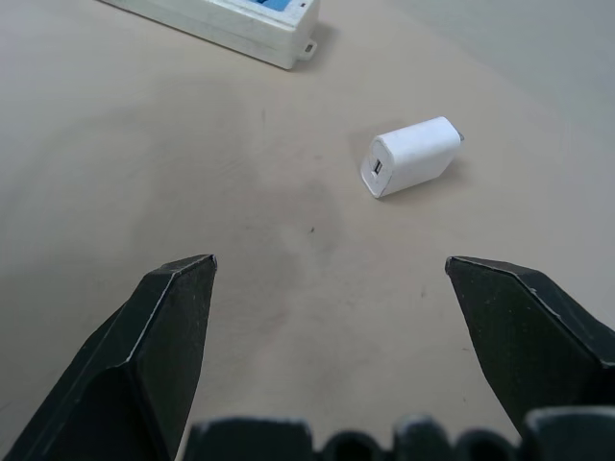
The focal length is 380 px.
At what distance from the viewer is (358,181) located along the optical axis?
0.763 ft

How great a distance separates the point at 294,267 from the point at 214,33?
170mm

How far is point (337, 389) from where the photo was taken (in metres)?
0.169

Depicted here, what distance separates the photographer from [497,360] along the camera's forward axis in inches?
3.14

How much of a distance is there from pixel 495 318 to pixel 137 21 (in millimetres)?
295

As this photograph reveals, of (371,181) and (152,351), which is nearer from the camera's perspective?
(152,351)

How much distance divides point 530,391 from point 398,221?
159mm

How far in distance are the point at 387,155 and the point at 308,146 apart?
0.059 metres

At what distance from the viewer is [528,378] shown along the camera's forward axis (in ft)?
0.229

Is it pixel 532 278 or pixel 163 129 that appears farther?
pixel 163 129

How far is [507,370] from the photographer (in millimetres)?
76

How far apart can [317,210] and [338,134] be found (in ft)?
0.206

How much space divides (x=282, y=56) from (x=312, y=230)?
0.124 metres

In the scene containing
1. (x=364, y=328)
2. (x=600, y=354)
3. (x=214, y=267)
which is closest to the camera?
(x=600, y=354)

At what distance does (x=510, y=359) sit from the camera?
75 millimetres

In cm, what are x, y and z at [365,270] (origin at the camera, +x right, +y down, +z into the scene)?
(3.4, 2.1, 20.4)

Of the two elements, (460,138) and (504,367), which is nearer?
(504,367)

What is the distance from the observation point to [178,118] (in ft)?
0.755

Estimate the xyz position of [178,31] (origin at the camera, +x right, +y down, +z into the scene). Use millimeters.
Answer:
(-88, -142, 267)

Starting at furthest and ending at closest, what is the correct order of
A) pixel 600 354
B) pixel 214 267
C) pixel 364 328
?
pixel 364 328
pixel 214 267
pixel 600 354

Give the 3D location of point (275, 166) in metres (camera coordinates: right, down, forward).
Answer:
(-0.016, -0.038, 0.227)

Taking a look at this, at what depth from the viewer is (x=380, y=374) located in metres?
0.175

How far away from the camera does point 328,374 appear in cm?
17.2
